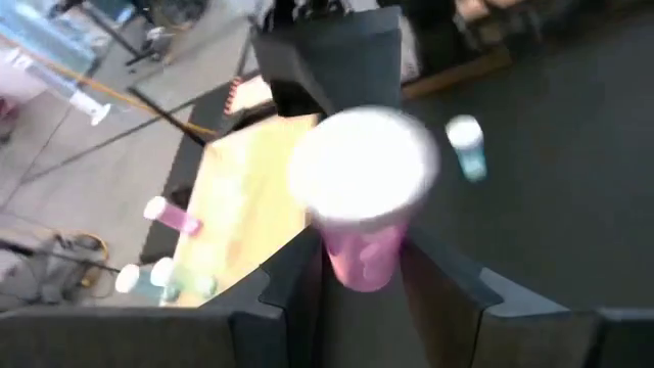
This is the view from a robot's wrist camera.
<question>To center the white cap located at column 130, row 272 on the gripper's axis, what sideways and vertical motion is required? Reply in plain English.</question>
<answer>The alignment correction needed for the white cap located at column 130, row 272 in the gripper's frame is 214 mm left and 141 mm down.</answer>
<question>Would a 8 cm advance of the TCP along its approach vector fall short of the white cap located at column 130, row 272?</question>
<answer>Yep</answer>
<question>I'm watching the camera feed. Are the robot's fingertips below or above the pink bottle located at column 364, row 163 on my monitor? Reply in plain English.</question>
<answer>In the picture, the robot's fingertips are below the pink bottle located at column 364, row 163.</answer>
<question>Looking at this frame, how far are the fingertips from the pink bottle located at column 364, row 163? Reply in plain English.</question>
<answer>The gap from the gripper tips to the pink bottle located at column 364, row 163 is around 45 mm.</answer>
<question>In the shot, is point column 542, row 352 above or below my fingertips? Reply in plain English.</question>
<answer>In the shot, point column 542, row 352 is below the fingertips.</answer>
